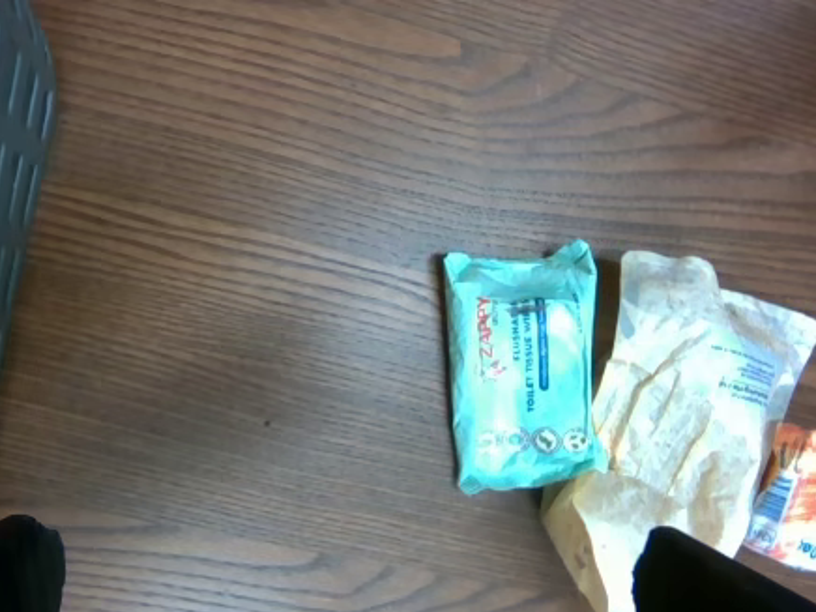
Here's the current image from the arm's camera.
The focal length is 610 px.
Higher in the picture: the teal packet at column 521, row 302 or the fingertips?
The teal packet at column 521, row 302.
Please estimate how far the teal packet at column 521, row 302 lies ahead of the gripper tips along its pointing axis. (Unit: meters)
0.212 meters.
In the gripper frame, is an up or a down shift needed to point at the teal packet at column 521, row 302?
Down.
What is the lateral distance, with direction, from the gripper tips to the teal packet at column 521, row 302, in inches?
3.5 inches to the right.
